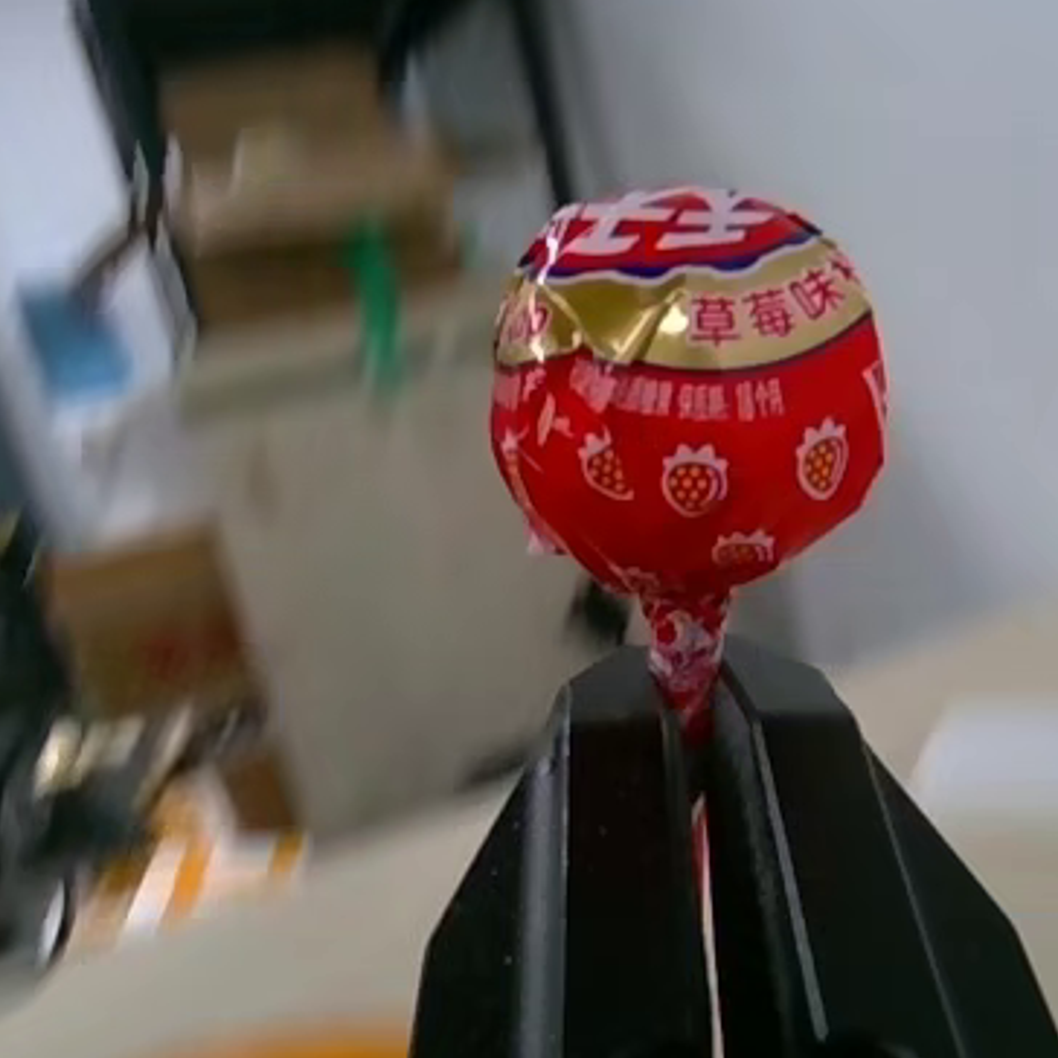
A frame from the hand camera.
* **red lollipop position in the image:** (690,434)
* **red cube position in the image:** not in this picture
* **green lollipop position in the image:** not in view
